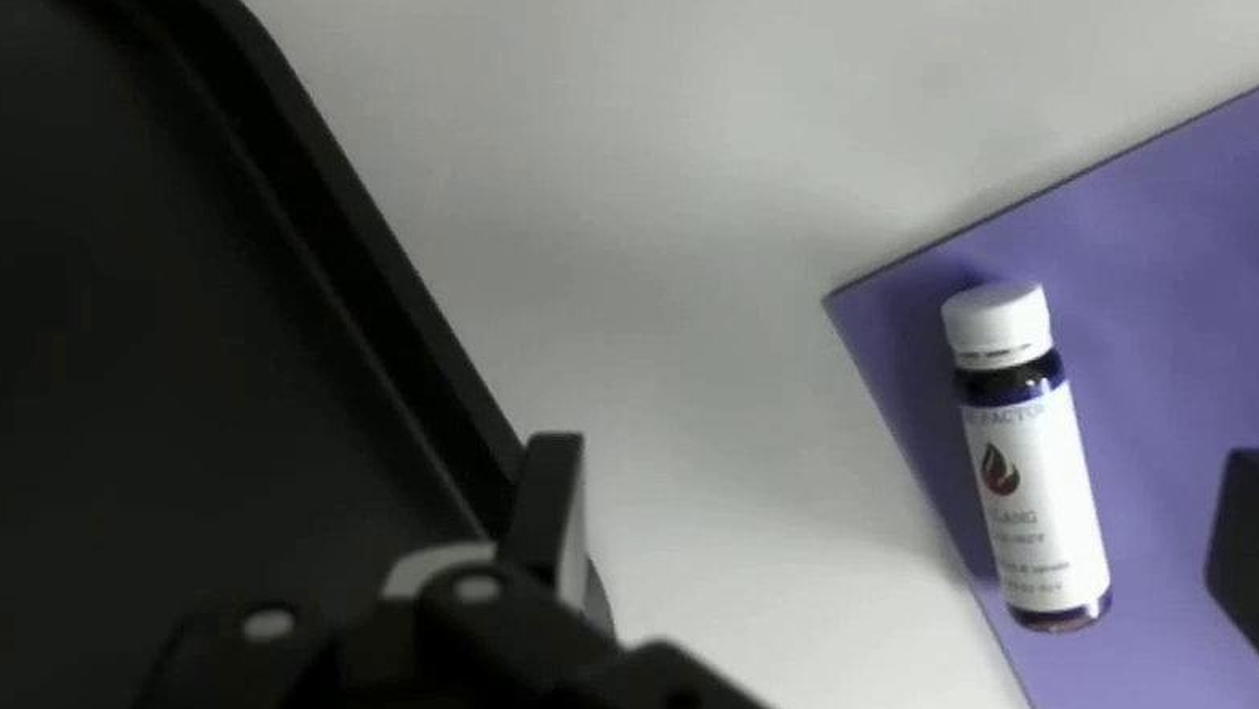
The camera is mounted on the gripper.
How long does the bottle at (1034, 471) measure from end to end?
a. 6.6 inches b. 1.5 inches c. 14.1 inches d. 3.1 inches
d. 3.1 inches
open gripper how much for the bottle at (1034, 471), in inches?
0.9 inches
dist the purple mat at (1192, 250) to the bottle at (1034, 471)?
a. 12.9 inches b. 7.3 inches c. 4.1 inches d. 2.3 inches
d. 2.3 inches
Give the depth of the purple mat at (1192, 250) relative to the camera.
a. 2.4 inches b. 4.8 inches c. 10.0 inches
c. 10.0 inches
